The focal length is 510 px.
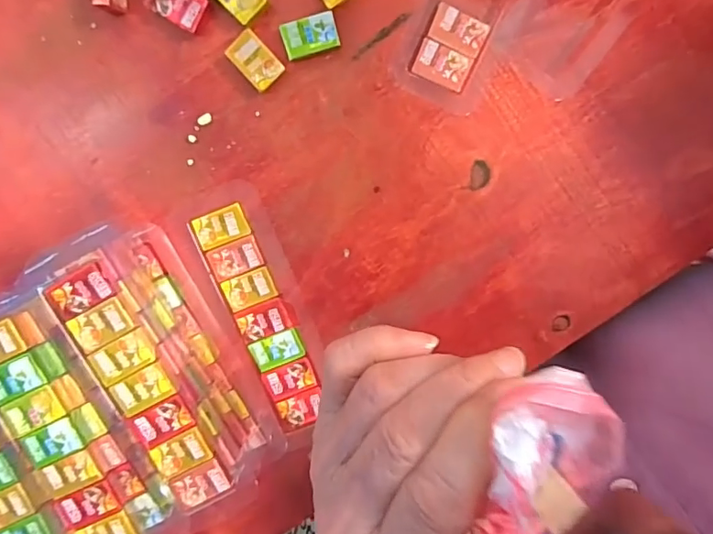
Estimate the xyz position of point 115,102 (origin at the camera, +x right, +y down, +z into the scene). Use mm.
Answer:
(-118, -82, 251)

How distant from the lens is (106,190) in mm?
263

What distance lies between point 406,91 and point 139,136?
0.441 ft

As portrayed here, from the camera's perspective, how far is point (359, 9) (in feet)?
0.77

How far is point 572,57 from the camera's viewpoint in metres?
0.23

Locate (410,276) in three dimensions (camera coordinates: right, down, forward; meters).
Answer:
(0.029, 0.004, 0.264)

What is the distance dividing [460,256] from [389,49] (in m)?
0.11

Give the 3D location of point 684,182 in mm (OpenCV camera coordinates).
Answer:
(163, -42, 243)

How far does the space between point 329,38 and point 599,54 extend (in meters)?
0.13

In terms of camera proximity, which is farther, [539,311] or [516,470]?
[539,311]

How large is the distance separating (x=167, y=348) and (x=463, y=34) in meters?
0.20

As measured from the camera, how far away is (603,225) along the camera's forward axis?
25.2 cm

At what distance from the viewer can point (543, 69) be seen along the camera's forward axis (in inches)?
9.26

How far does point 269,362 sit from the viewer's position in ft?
0.90

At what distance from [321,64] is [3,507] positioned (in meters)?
0.26

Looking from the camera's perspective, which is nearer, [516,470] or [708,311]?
[516,470]

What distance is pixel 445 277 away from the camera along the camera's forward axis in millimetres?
263

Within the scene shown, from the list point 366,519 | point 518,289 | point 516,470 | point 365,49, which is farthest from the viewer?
point 518,289

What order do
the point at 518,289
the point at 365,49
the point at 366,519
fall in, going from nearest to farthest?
the point at 366,519
the point at 365,49
the point at 518,289

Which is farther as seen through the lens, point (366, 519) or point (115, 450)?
point (115, 450)

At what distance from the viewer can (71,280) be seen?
0.23 metres

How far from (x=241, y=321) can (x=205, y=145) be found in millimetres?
90

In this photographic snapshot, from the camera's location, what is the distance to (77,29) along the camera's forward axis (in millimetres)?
247
